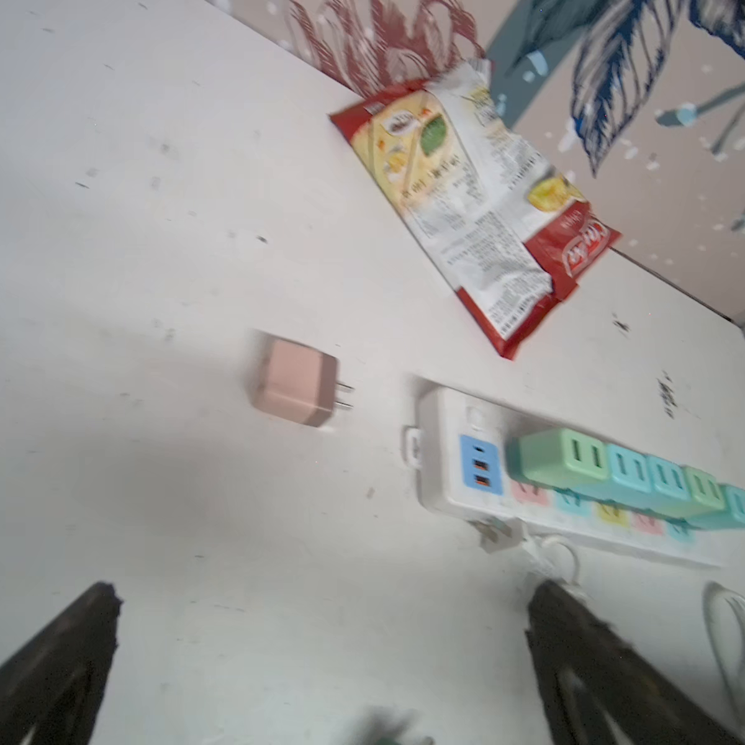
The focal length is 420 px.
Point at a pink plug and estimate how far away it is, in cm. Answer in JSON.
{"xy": [293, 391], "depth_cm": 25.0}
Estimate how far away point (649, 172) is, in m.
0.558
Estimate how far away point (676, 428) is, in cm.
47.2
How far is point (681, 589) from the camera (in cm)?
36.4
